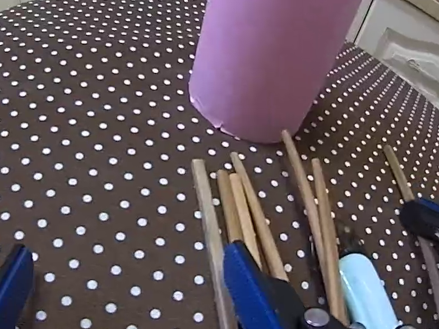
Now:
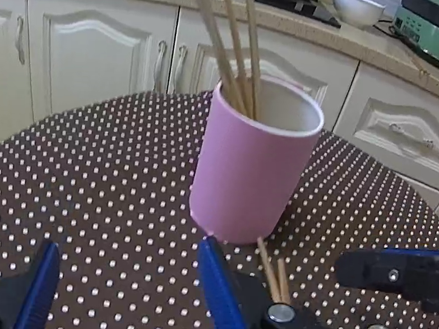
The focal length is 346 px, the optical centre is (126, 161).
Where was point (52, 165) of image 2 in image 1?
[17, 45]
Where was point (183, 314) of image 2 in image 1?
[178, 230]
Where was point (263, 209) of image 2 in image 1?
[291, 89]
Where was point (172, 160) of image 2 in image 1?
[168, 41]
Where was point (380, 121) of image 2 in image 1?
[398, 55]
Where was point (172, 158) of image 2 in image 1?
[168, 40]
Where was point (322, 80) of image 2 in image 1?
hidden
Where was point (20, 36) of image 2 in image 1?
out of view
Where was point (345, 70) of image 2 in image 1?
out of view
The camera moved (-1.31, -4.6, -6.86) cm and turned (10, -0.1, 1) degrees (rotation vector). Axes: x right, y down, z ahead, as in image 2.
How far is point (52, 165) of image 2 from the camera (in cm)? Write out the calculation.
Match in image 1: (17, 45)
Lens distortion: too large to triangulate
Depth by eye ≈ 31.8 cm
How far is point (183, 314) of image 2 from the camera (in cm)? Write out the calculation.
Match in image 1: (178, 230)
Lens distortion: too large to triangulate
Depth by eye ≈ 21.4 cm
